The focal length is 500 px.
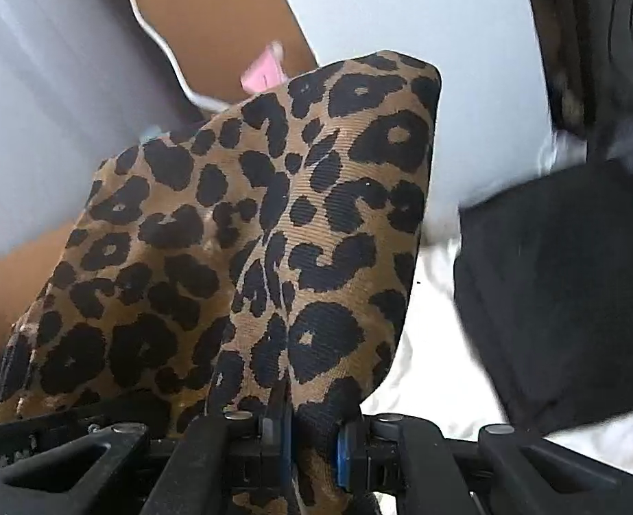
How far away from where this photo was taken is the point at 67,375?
0.181 meters

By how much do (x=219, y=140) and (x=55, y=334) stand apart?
4.01 inches

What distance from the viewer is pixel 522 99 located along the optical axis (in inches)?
21.25

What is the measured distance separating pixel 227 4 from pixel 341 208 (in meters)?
0.718

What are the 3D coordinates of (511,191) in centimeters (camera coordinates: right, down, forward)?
(23.9, -8.1, 59.4)

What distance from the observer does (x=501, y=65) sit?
51.0 centimetres

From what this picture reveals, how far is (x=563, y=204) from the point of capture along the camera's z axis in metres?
0.544

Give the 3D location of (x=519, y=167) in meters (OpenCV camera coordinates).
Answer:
(0.254, -0.114, 0.603)

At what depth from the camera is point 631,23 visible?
569mm

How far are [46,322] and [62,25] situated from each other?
611 millimetres

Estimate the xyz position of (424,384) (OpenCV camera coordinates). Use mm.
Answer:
(115, 134, 526)

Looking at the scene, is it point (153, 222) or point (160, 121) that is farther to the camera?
point (160, 121)

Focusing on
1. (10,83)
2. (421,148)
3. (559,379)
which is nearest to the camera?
(421,148)

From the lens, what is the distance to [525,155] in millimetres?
592

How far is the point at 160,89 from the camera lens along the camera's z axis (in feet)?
2.710

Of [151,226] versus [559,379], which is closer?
[151,226]

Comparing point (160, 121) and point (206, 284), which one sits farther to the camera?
point (160, 121)

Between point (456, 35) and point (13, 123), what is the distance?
0.574m

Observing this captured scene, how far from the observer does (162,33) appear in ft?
2.447

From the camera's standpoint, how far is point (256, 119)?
0.192 m

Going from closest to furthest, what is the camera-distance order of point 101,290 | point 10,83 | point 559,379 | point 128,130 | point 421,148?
point 421,148, point 101,290, point 559,379, point 10,83, point 128,130

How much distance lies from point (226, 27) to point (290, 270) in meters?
0.732

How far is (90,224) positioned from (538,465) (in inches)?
8.12
